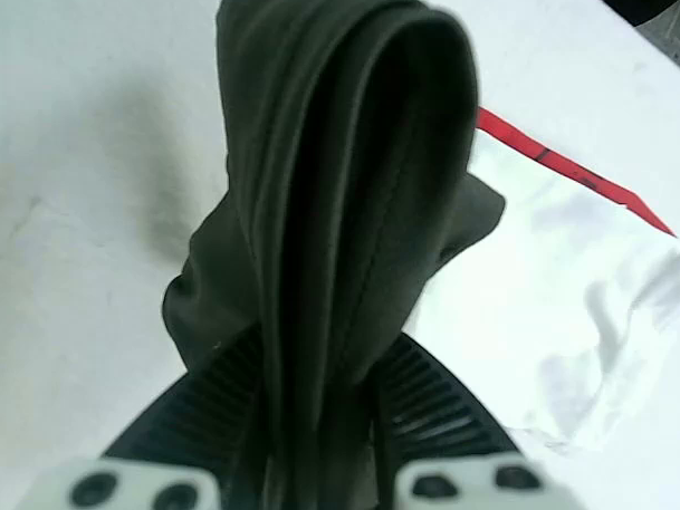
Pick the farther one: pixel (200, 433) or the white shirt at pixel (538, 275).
the white shirt at pixel (538, 275)
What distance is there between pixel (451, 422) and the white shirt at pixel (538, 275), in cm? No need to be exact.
26 cm
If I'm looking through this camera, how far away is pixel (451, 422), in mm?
91 mm
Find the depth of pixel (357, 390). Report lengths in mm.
110 mm
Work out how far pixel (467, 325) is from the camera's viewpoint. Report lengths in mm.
317 mm
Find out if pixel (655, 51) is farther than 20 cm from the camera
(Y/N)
Y
